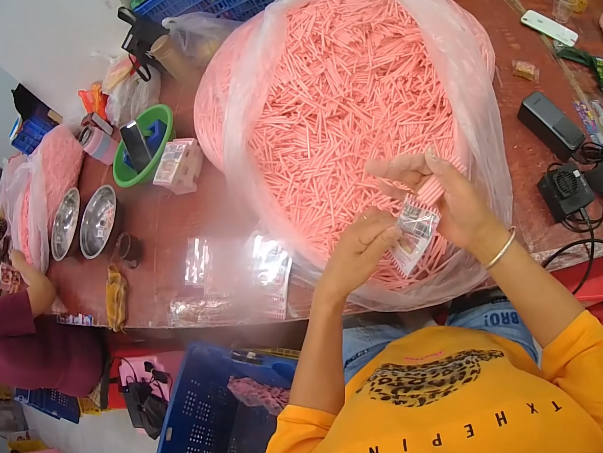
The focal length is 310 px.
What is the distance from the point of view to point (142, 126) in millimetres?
724

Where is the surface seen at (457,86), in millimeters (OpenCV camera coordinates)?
(221, -210, 387)

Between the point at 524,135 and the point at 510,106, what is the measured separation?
0.068 m

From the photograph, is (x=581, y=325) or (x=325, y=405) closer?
(x=581, y=325)

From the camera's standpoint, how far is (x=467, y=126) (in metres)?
0.385

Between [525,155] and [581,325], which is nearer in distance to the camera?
[581,325]

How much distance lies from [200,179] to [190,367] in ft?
1.590

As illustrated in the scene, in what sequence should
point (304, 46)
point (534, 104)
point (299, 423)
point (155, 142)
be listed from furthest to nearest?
point (155, 142) → point (304, 46) → point (534, 104) → point (299, 423)

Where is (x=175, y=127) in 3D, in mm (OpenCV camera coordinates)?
(-370, -271, 813)

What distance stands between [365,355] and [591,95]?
729mm

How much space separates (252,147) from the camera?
0.528 meters

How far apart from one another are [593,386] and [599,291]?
53.3 centimetres

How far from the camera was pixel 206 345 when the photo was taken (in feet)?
2.548

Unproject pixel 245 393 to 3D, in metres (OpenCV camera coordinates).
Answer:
(-0.194, 0.502, 0.851)

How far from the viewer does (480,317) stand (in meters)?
0.520

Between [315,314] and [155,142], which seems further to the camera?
[155,142]

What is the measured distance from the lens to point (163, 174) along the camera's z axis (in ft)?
2.108

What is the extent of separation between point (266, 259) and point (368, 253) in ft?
0.757

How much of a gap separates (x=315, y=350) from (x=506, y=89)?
1.909 feet

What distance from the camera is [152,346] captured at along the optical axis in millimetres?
1438

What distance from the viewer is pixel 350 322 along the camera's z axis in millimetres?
621

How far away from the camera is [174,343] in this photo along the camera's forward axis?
144.9 cm

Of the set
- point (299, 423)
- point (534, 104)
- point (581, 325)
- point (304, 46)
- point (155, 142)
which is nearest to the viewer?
point (581, 325)
